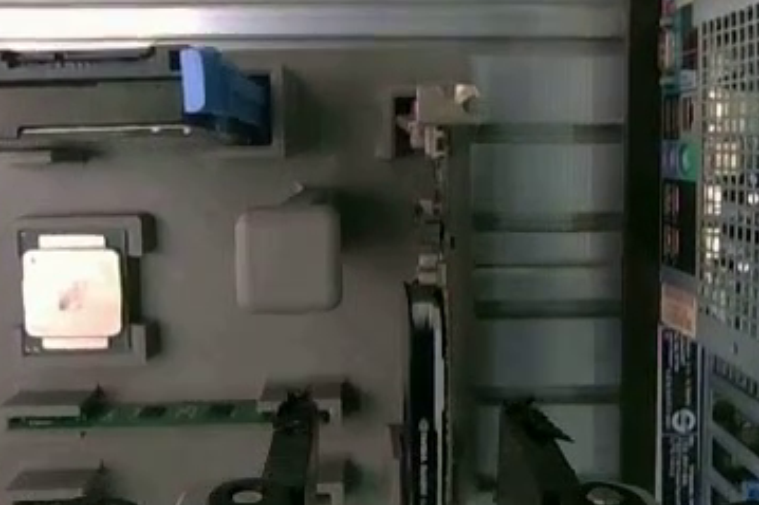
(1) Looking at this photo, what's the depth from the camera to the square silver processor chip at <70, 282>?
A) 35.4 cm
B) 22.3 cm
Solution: A
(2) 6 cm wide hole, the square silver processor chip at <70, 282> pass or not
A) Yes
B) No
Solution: A
